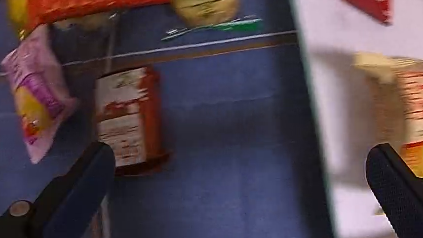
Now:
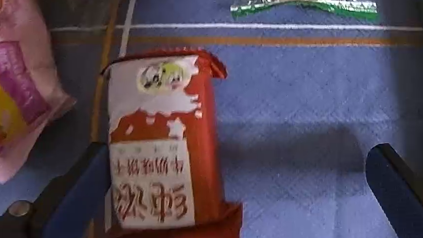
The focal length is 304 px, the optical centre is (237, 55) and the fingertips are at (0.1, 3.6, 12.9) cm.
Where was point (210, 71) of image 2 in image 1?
[152, 75]
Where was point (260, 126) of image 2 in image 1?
[187, 107]
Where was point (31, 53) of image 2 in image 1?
[51, 78]
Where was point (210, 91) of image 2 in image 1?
[154, 87]
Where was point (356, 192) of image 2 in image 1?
[254, 144]
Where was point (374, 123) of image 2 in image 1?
[264, 98]
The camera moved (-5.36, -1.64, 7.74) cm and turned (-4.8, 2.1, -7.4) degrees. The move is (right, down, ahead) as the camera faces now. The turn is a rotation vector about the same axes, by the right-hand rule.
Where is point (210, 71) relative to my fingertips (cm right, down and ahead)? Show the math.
In image 1: (152, 75)
Lens distortion: too large to triangulate
Depth by eye: about 11.6 cm
Right of the camera = (x - centre x) * depth / focal length = (210 - 237) * 11.6 / 304 = -1.0 cm
Down from the camera = (y - centre y) * depth / focal length = (71 - 55) * 11.6 / 304 = 0.6 cm
From the fingertips = (right, down, depth) - fingertips = (-1.0, 0.6, 11.6) - (0.1, 3.6, 12.9) = (-1.1, -3.0, -1.3) cm
Would closing now pinch that exact spot? no
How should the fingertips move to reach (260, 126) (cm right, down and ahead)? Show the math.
In image 1: (187, 107)
Lens distortion: small
Corrected for the turn = (187, 107) rotated by (4.8, -2.1, 7.4) degrees = (171, 74)
Disparity in x = 171 - 260 = -89 px
Pixels from centre = 171 - 237 = -66 px
Depth = (focal length * move right - pixels from centre * move ahead) / disparity = (304 * (-5.36) - (-66) * 7.74) / (-89) = (-1629.44 - (-510.84)) / (-89) = -1118.6 / (-89) = 12.6 cm
Right of the camera = (x - centre x) * depth / focal length = (260 - 237) * 12.6 / 304 = 1.0 cm
Down from the camera = (y - centre y) * depth / focal length = (126 - 55) * 12.6 / 304 = 2.9 cm
From the fingertips = (right, down, depth) - fingertips = (1.0, 2.9, 12.6) - (0.1, 3.6, 12.9) = (0.9, -0.7, -0.3) cm
Would closing now pinch that exact spot? yes
